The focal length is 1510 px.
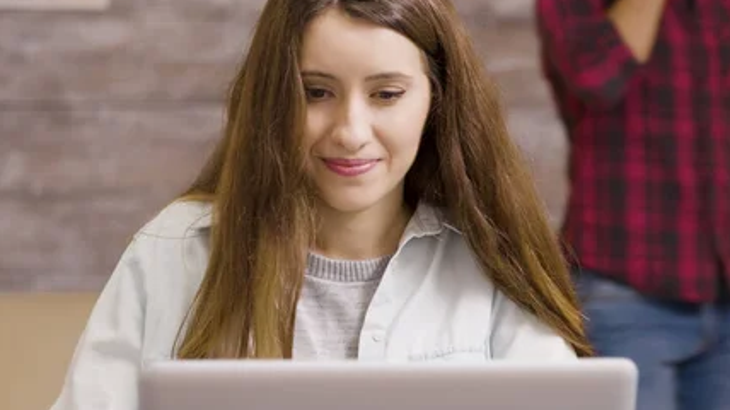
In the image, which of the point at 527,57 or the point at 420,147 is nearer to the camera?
the point at 420,147

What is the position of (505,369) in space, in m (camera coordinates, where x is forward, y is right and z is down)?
(1.21, 0.11, 0.13)

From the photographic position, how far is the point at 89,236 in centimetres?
411

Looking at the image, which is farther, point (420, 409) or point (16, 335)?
point (16, 335)

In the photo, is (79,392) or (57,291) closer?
(79,392)

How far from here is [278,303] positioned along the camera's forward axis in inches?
67.6

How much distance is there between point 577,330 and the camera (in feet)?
5.69

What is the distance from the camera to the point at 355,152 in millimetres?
1713

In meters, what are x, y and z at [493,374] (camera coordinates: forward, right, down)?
(1.21, 0.10, 0.14)

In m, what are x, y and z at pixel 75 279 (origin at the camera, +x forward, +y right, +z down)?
(4.11, -0.79, 0.20)

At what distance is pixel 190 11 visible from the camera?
4.13m

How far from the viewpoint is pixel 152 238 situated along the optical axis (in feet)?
5.69

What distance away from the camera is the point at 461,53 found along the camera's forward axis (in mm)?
1800

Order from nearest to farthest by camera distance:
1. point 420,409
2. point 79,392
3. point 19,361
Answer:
point 420,409 → point 79,392 → point 19,361

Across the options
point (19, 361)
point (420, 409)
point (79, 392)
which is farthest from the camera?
point (19, 361)

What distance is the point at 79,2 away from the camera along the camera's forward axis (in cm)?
410

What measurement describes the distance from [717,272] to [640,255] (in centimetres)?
25

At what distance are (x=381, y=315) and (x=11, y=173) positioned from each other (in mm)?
2544

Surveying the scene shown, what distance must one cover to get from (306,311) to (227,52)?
8.04 feet

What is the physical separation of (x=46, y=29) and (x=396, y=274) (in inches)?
99.8

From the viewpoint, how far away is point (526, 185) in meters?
1.82

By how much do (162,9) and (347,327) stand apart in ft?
8.18

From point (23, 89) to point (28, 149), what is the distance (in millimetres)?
163
